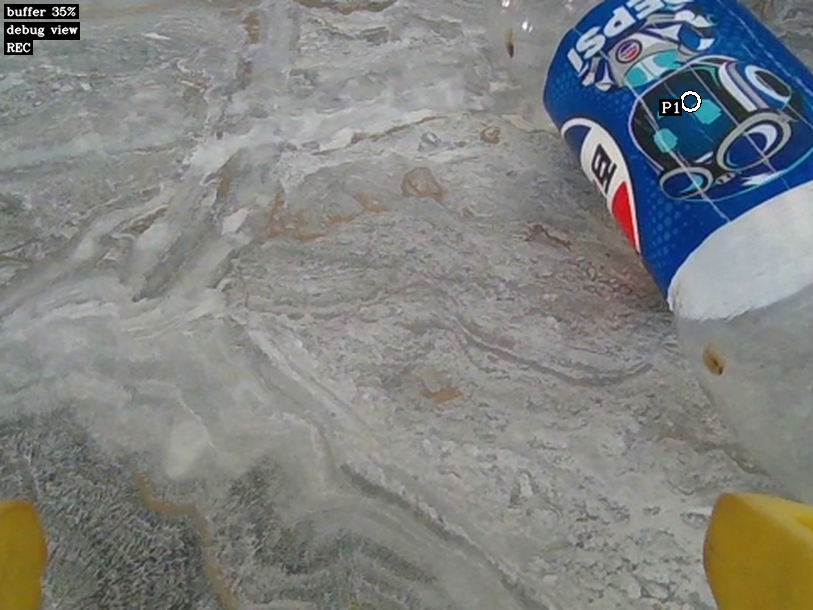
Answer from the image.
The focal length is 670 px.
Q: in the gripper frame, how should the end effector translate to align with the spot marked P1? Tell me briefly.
About 3.0 in right and 1.7 in up.

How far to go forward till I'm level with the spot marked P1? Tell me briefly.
Approx. 3.7 in.

